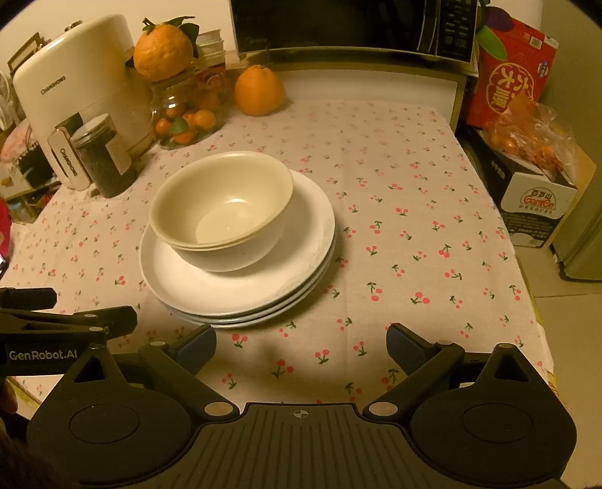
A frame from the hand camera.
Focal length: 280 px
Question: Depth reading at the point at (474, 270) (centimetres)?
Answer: The depth is 24.5 cm.

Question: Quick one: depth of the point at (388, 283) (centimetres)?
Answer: The point at (388, 283) sits about 24.5 cm away.

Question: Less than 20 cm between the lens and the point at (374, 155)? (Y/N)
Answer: N

